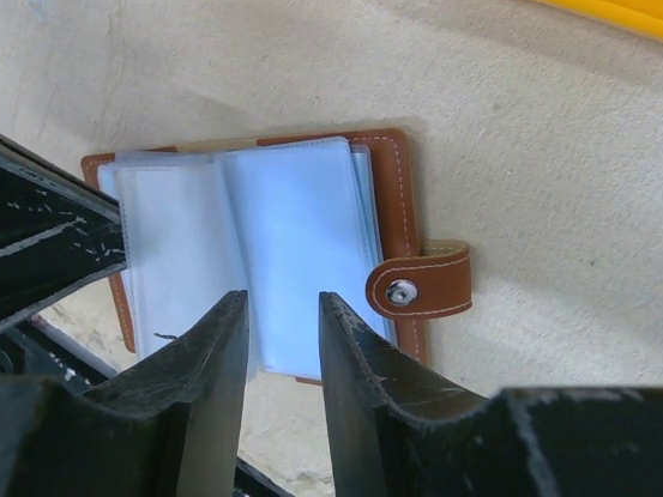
Horizontally, the card holder at (421,266) is offset from the gripper to the right.
